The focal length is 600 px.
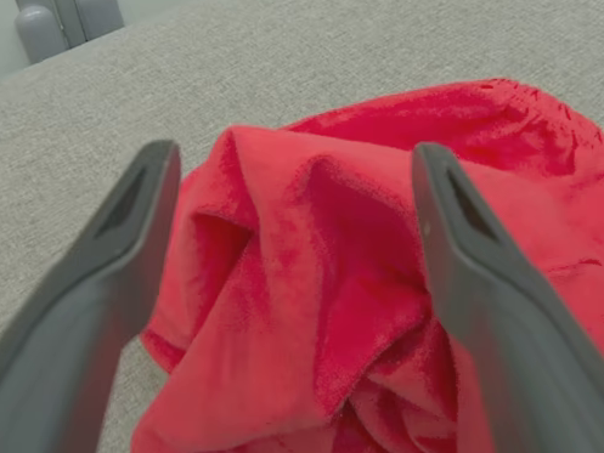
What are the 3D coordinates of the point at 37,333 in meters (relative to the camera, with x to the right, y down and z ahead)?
(-0.030, 0.012, 0.069)

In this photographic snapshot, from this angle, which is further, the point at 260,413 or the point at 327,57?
the point at 327,57

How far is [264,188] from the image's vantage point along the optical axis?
11.7 centimetres

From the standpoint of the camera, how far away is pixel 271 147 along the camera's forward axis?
0.121 m

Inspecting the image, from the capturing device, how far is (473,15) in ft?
1.071

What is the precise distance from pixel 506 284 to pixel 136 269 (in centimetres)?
4.8

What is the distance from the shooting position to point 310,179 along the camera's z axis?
0.114m

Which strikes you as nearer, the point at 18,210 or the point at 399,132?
the point at 399,132

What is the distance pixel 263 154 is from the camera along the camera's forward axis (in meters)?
0.121

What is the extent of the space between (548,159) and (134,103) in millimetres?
190

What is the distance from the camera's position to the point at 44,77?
1.037 feet

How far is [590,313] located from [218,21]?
279mm

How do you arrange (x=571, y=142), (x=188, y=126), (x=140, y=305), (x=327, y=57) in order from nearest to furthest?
(x=140, y=305), (x=571, y=142), (x=188, y=126), (x=327, y=57)

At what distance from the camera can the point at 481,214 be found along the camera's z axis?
8.9 centimetres

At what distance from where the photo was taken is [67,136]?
274mm

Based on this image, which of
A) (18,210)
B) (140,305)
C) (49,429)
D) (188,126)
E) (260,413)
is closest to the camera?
(49,429)

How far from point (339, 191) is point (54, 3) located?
57.6 centimetres

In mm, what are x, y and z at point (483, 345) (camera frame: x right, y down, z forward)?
(23, 15, 80)

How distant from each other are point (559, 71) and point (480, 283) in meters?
0.256

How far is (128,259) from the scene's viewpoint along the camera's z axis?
79 millimetres

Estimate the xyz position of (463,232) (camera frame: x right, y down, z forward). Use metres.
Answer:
(0.023, 0.001, 0.086)

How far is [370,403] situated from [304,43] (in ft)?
0.714
